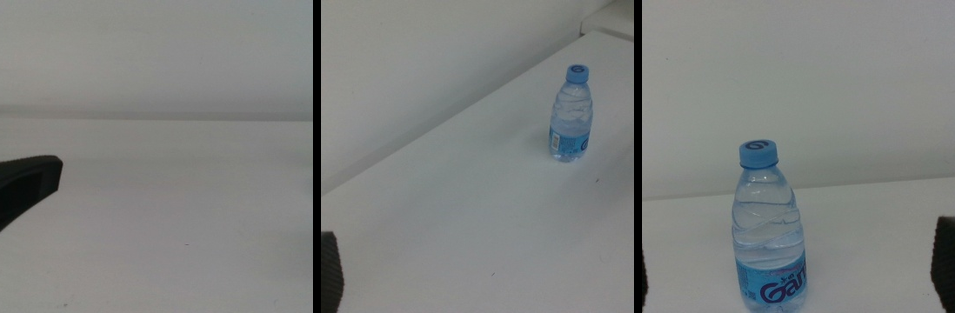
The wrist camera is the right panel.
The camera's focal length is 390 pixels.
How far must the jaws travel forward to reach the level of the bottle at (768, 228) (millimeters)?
~180 mm
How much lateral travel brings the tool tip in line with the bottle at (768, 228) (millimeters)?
left by 11 mm
